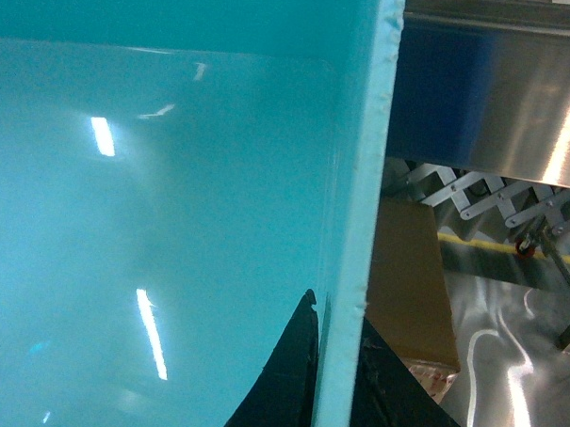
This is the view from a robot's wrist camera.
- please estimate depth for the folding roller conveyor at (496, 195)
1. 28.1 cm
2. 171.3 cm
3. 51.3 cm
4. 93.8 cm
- 4
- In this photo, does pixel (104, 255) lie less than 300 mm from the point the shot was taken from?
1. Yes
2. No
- 1
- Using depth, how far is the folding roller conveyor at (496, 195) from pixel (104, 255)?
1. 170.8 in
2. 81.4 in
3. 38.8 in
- 3
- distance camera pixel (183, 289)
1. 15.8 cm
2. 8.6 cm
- 1
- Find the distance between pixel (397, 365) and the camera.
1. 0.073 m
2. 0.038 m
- 1
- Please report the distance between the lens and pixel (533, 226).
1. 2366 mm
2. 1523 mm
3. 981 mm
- 3
